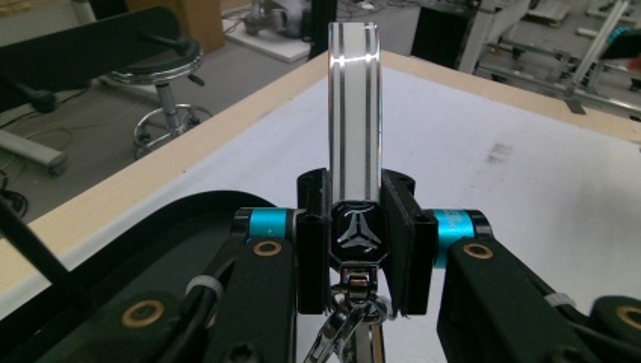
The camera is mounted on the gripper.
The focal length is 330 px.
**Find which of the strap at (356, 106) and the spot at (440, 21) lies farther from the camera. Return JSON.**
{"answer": "spot at (440, 21)"}

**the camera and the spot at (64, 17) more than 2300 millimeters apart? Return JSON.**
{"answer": false}

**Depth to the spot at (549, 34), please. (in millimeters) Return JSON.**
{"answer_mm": 2604}

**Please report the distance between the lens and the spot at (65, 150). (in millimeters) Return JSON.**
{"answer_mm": 1415}

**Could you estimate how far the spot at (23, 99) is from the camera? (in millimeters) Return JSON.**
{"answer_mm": 147}

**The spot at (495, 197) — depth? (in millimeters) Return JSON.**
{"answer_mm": 366}

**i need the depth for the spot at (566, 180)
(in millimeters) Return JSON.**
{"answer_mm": 391}

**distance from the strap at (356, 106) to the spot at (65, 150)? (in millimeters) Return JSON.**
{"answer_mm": 1736}

